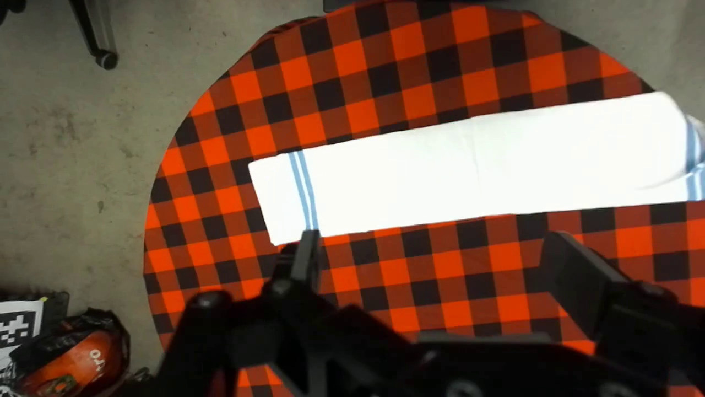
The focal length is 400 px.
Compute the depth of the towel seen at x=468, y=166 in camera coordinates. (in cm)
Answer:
55.9
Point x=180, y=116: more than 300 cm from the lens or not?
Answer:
No
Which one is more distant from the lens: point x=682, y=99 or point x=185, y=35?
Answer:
point x=185, y=35
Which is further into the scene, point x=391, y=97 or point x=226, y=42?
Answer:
point x=226, y=42
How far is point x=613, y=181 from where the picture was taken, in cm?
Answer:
52.2
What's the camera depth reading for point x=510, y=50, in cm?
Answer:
51.2
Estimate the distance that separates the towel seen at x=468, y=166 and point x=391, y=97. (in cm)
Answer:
14.2
